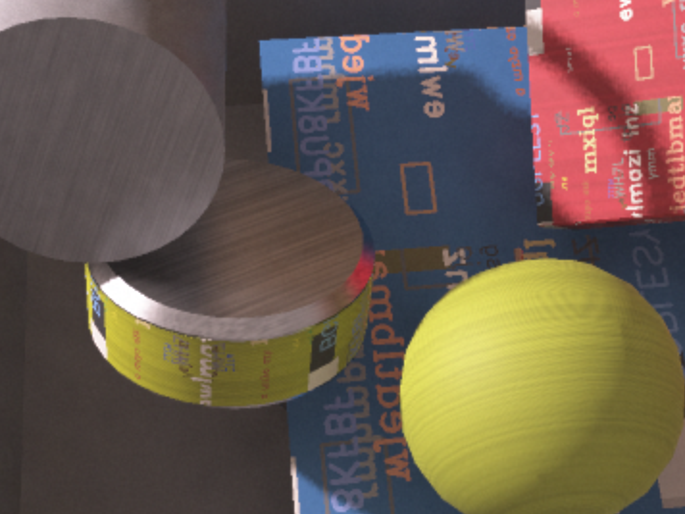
Prompt: Which is further into the scene, point (62, 147) or point (118, 480)?
Response: point (118, 480)

Prompt: Between the can seen at (241, 295) and point (254, 324), what's the distance? A rough figure will do.
Response: 1 centimeter

Prompt: Given 30 centimeters, is the box seen at (645, 83) nearer the camera than that? Write 1 for yes and 0 for no.
Response: 0

Prompt: Please report the distance between the lens and the mug seen at (93, 66). A rough figure will do.
Response: 33 centimeters

Prompt: Which object lies further away from the lens, point (204, 470) or the can seen at (241, 295)?
Response: point (204, 470)

